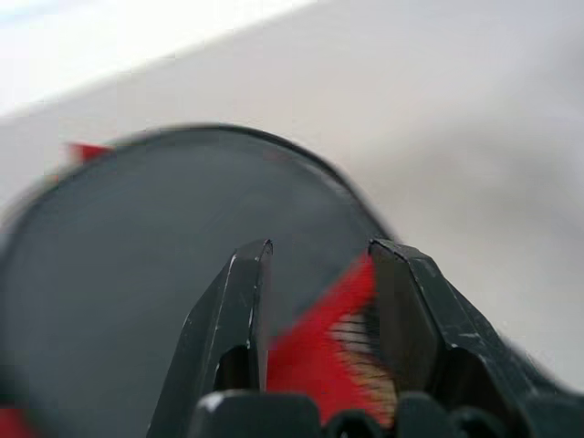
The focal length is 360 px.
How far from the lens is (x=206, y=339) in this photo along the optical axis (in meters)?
0.064

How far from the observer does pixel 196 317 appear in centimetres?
7.0

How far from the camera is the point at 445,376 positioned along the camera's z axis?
0.065 meters

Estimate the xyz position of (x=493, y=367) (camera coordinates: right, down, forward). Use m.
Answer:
(0.035, 0.025, 0.062)

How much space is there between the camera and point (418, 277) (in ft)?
0.251

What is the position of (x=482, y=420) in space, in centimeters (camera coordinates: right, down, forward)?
(3.3, 3.4, 6.1)

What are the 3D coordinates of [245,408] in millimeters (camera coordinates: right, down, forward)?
(-8, 30, 58)

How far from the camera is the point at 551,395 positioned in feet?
0.206

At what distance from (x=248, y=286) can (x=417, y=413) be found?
38 millimetres

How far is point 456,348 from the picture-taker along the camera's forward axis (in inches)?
2.47

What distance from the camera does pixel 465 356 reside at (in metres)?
0.063

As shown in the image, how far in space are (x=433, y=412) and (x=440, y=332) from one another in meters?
0.013

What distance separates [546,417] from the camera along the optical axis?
2.22 inches

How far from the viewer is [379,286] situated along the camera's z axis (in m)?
0.095

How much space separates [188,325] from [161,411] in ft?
0.050
